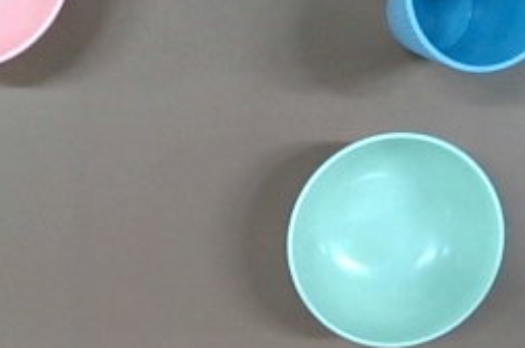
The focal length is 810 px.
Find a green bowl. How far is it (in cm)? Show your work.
Position in the image: (397, 228)
Edge pixels: (289, 240), (503, 240)
Span in pixels = 503 - 289 = 214 px
Real span ≈ 13.3 cm
Distance = focal length * real span / span in pixels = 810 * 13.3 / 214 = 50.3 cm
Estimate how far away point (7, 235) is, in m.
0.54
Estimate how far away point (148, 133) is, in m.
0.53
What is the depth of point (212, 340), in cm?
56.3
